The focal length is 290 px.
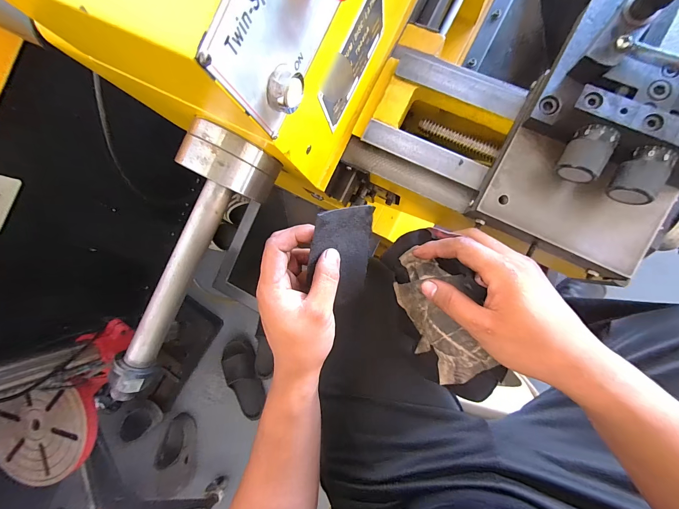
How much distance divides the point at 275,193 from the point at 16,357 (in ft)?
2.536

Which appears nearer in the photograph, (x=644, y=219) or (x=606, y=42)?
(x=606, y=42)

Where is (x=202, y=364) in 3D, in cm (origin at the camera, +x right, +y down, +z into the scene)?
(-47.9, 38.5, 102.3)

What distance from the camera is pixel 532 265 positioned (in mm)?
234

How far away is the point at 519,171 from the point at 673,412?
0.704 ft

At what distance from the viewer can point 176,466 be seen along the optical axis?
0.991m

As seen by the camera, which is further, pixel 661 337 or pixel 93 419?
pixel 93 419

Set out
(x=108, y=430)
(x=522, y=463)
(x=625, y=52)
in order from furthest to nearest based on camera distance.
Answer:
(x=108, y=430) → (x=522, y=463) → (x=625, y=52)

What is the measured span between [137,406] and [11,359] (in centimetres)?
43.6

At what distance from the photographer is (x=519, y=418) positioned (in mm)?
419

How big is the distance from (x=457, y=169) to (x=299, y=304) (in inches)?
8.64

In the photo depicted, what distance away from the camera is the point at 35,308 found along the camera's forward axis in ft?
2.482

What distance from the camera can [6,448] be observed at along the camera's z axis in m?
0.701

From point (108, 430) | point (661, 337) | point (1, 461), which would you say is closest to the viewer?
point (661, 337)

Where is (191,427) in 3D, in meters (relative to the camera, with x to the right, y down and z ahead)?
(-0.516, 0.607, 1.019)

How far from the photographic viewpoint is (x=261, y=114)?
191 millimetres

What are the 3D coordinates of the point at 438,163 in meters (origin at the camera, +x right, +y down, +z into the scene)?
(0.108, -0.099, 0.317)

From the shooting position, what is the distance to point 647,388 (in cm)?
20.5

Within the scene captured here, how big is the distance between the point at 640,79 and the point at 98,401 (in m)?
1.453

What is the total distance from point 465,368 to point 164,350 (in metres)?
0.983

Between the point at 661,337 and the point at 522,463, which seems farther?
the point at 661,337

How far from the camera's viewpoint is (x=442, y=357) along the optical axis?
0.981 ft

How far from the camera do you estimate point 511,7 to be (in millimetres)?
559
